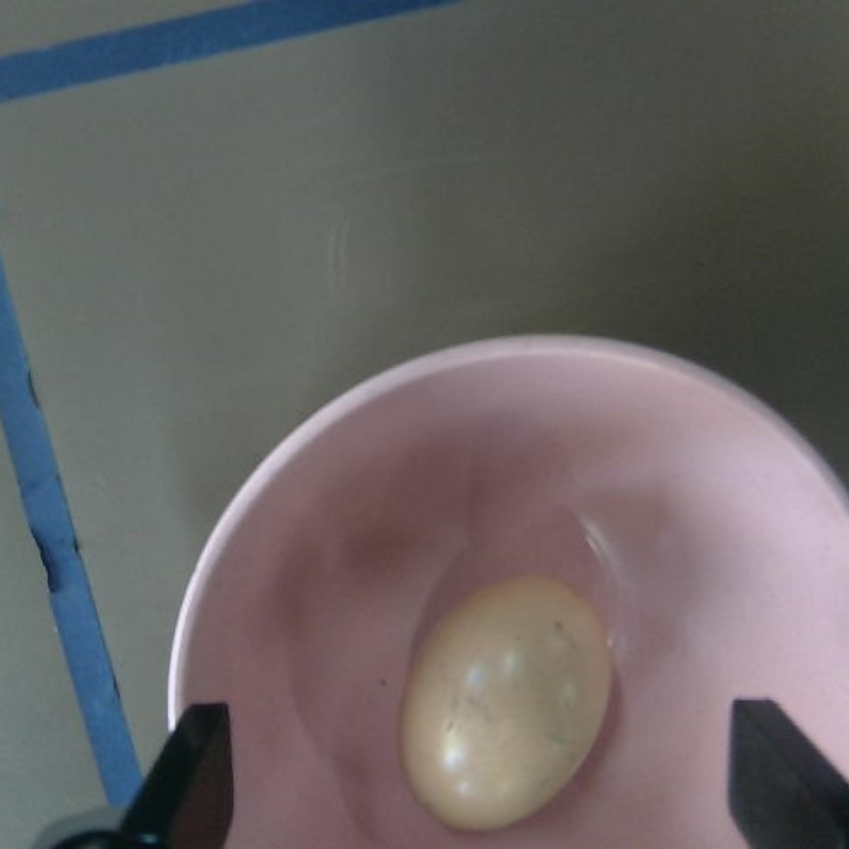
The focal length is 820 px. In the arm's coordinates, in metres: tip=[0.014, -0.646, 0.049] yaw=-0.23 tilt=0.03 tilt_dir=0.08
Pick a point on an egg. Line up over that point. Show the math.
Egg: at (506, 690)
Going straight down, the gripper lands at: (465, 683)
Offset right in the picture ≈ 0.008 m
Offset up in the picture ≈ -0.001 m
Picture right, in the arm's axes = (cos(yaw), sin(yaw)) = (cos(-0.23), sin(-0.23)) = (0.974, -0.228)
Picture up, in the arm's axes = (-sin(yaw), cos(yaw)) = (0.228, 0.974)
Move = offset right · picture right + offset up · picture up = 0.008 · (0.974, -0.228) + (-0.001) · (0.228, 0.974) = (0.008, -0.003) m
Target = tip + move = (0.014, -0.646) + (0.008, -0.003) = (0.022, -0.649) m
Length of the move = √(0.008² + (-0.003)²) = 0.009 m
Lined up to begin with (within 0.02 m)? 0.009 < 0.02, so yes
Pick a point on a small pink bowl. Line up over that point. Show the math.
Small pink bowl: at (596, 464)
Going straight down, the gripper lands at: (465, 683)
Offset right in the picture ≈ 0.030 m
Offset up in the picture ≈ 0.046 m
Picture right, in the arm's axes = (cos(yaw), sin(yaw)) = (cos(-0.23), sin(-0.23)) = (0.974, -0.228)
Picture up, in the arm's axes = (-sin(yaw), cos(yaw)) = (0.228, 0.974)
Move = offset right · picture right + offset up · picture up = 0.030 · (0.974, -0.228) + 0.046 · (0.228, 0.974) = (0.040, 0.038) m
Target = tip + move = (0.014, -0.646) + (0.040, 0.038) = (0.054, -0.608) m
Length of the move = √(0.040² + 0.038²) = 0.055 m
Lined up to begin with (within 0.02 m)? 0.055 ≥ 0.02, so no
